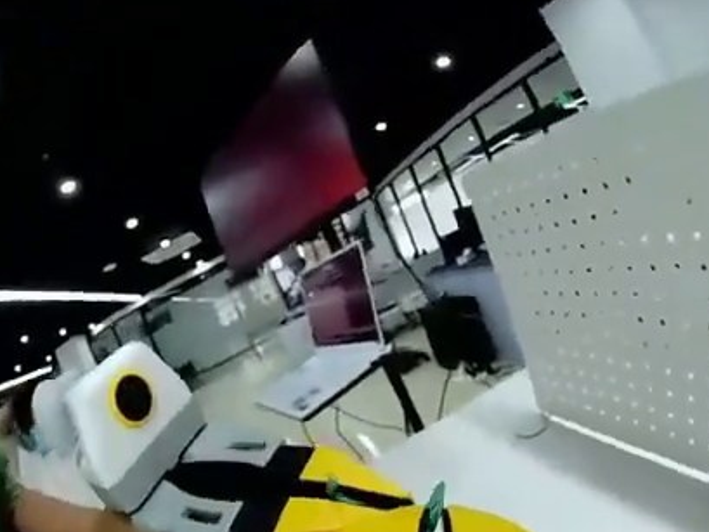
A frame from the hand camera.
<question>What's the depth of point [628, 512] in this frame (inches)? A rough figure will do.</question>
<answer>approx. 9 inches</answer>
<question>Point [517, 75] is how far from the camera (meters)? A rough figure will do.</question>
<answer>approx. 3.41 meters</answer>
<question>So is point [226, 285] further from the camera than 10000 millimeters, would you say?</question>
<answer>no</answer>
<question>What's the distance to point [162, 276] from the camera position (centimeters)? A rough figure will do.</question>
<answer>approx. 541 centimeters</answer>
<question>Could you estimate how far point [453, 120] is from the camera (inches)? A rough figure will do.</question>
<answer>approx. 177 inches</answer>
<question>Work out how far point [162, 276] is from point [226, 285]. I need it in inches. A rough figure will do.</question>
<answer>approx. 48 inches</answer>
